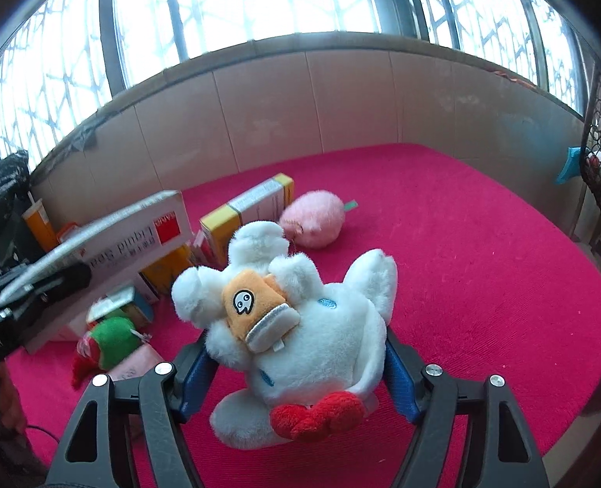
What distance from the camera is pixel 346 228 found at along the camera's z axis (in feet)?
0.87

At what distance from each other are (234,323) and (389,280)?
2.79 inches

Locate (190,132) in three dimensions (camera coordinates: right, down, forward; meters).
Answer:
(-0.240, -0.250, 0.444)

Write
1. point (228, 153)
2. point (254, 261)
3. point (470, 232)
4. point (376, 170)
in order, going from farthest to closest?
point (228, 153), point (376, 170), point (470, 232), point (254, 261)

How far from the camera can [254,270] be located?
0.323ft

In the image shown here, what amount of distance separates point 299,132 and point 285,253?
1.485ft

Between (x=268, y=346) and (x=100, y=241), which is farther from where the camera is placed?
(x=100, y=241)

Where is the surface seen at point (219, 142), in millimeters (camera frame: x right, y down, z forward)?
(-177, -226, 470)

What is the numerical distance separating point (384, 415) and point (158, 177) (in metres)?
0.60

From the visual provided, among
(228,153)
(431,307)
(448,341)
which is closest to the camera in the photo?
(448,341)

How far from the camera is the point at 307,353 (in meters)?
0.08

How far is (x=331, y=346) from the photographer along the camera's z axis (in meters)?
0.08

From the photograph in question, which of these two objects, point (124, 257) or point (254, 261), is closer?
point (254, 261)

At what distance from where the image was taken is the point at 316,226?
0.713 feet

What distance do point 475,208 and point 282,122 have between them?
15.94 inches

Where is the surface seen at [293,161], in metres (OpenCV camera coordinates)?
(-0.014, -0.180, 0.500)

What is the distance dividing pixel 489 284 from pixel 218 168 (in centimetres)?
53.5

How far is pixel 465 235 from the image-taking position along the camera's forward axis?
217mm

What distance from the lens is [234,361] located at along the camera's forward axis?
0.08 meters

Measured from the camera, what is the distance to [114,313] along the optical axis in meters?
0.17

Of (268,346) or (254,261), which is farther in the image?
(254,261)

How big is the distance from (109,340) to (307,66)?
0.55 metres

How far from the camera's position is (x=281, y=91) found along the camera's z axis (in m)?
0.43
